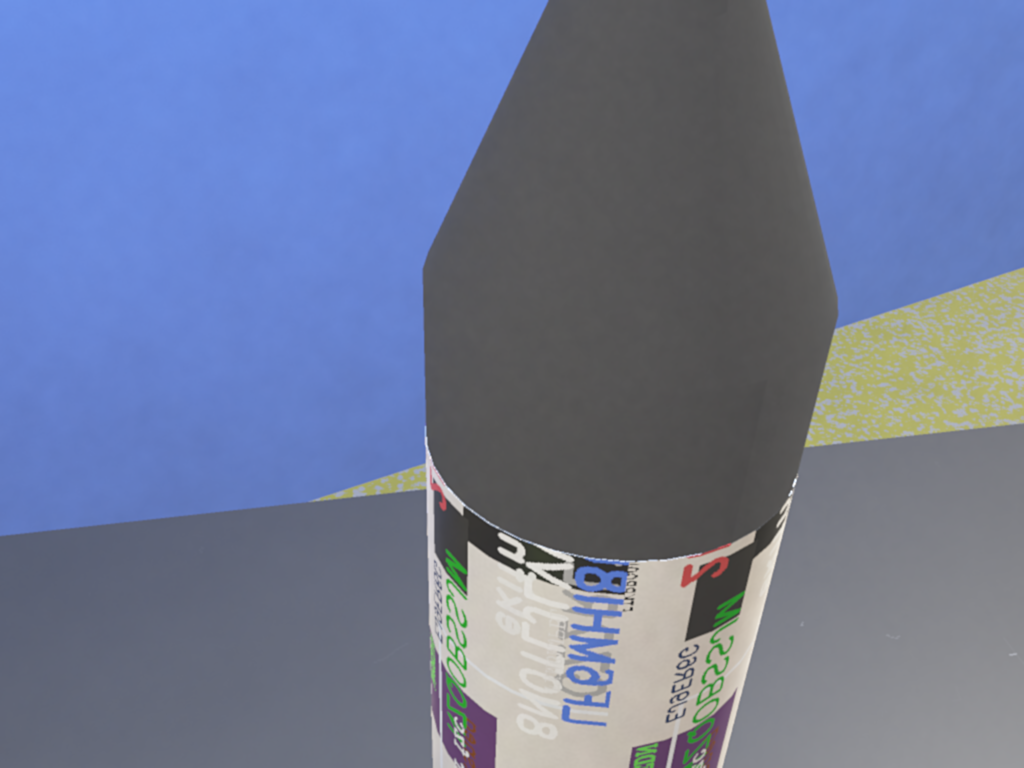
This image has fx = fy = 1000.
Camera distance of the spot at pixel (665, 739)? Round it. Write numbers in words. twenty-one centimetres
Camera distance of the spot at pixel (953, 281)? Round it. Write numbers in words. one hundred eight centimetres
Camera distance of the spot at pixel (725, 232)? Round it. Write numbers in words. fifteen centimetres
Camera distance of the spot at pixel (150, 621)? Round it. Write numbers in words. thirty-five centimetres
